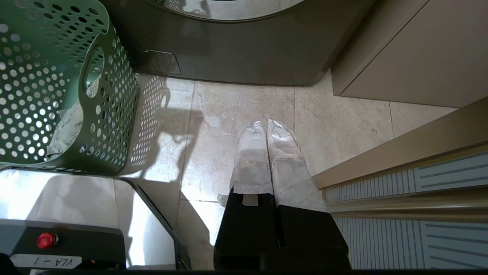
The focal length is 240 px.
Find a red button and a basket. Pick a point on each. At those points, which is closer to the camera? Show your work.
Red button: at (46, 240), depth ≈ 44.8 cm
Basket: at (46, 96), depth ≈ 67.7 cm
Comparison: 44.8 < 67.7
Answer: red button
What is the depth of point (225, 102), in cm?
79.8
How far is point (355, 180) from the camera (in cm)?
46.4
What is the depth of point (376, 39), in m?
0.580
